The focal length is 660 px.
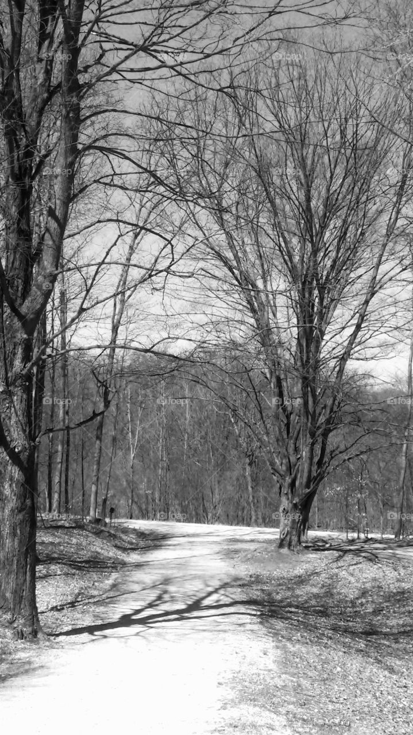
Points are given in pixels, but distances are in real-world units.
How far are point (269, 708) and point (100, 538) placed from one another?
1120cm

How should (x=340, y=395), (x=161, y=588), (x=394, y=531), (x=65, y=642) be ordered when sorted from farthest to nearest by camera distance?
(x=394, y=531)
(x=340, y=395)
(x=161, y=588)
(x=65, y=642)

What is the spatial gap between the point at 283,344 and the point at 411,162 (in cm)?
640

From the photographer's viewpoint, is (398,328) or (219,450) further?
(219,450)

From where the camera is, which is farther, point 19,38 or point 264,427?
point 264,427

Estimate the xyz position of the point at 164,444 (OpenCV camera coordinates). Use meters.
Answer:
(-2.65, 4.89, 41.94)

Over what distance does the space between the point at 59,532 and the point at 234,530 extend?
8.40 meters

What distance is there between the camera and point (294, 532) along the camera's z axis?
535 inches

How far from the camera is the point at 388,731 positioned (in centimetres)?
470

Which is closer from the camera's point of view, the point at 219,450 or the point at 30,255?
the point at 30,255

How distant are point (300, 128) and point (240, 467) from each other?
27712 mm

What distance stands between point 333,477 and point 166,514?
32.4 ft

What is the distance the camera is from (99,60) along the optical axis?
23.3ft

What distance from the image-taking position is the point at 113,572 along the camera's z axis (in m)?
11.7

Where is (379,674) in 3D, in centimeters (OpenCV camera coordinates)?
(162, 288, 621)

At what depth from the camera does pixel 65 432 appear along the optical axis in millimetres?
21344

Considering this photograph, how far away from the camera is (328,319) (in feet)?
43.9

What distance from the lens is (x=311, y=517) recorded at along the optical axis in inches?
1764

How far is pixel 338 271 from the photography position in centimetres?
1335

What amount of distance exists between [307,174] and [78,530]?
9365 mm

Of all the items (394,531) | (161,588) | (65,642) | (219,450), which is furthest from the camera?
(219,450)

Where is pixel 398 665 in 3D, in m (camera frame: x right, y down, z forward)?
(1.92, 2.98, 6.61)

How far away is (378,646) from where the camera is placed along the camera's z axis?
7.38 m
